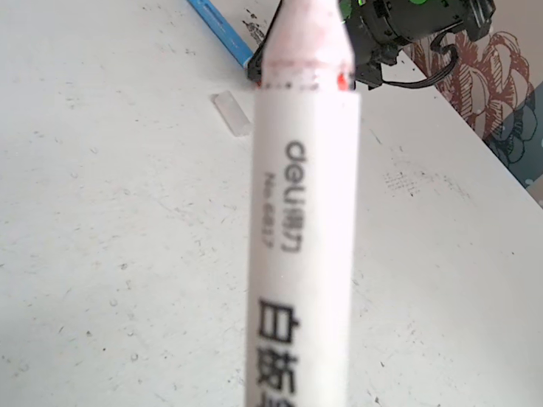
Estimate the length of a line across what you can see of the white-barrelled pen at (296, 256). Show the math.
Physical size ≈ 1.4 cm
Edges: (250, 255), (351, 259)
Size in the image = √((351 - 250)² + (259 - 255)²) = 101 px
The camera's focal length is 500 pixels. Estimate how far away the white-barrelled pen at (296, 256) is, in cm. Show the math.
Depth = focal length · physical size / size in the image = 500 · 1.4 / 101 = 6.9 cm
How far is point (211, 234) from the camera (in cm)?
32.5
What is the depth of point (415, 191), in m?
0.497
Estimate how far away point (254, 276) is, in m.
0.067
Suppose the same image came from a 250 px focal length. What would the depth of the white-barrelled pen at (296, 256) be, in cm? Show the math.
Depth = focal length · physical size / size in the image = 250 · 1.4 / 101 = 3.5 cm
